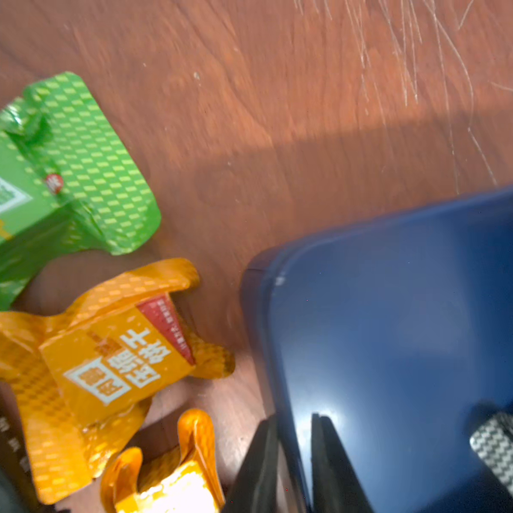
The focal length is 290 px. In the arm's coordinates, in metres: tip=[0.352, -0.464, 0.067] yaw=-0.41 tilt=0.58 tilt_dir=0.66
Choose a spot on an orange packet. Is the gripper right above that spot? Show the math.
Orange packet: at (85, 364)
Spot straight below the gripper: (297, 425)
Offset right in the image ≈ -0.070 m
Offset up in the image ≈ 0.018 m
Image right, in the arm's axes = (cos(yaw), sin(yaw)) = (cos(-0.41), sin(-0.41)) = (0.917, -0.399)
Image up, in the arm's axes = (-sin(yaw), cos(yaw)) = (0.399, 0.917)
Move = offset right * image right + offset up * image up = -0.070 * (0.917, -0.399) + 0.018 * (0.399, 0.917) = (-0.057, 0.044) m
Target = tip + move = (0.352, -0.464) + (-0.057, 0.044) = (0.295, -0.420) m
Distance to move = sqrt((-0.057)^2 + 0.044^2) = 0.072 m
Lined up (within 0.02 m)? 0.072 >= 0.02, so no
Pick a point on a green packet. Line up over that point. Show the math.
Green packet: at (36, 191)
Spot straight below the gripper: (297, 425)
Offset right in the image ≈ -0.087 m
Offset up in the image ≈ 0.075 m
Image right, in the arm's axes = (cos(yaw), sin(yaw)) = (cos(-0.41), sin(-0.41)) = (0.917, -0.399)
Image up, in the arm's axes = (-sin(yaw), cos(yaw)) = (0.399, 0.917)
Move = offset right * image right + offset up * image up = -0.087 * (0.917, -0.399) + 0.075 * (0.399, 0.917) = (-0.050, 0.103) m
Target = tip + move = (0.352, -0.464) + (-0.050, 0.103) = (0.302, -0.361) m
Distance to move = sqrt((-0.050)^2 + 0.103^2) = 0.114 m
Already lined up (within 0.02 m)? 0.114 >= 0.02, so no
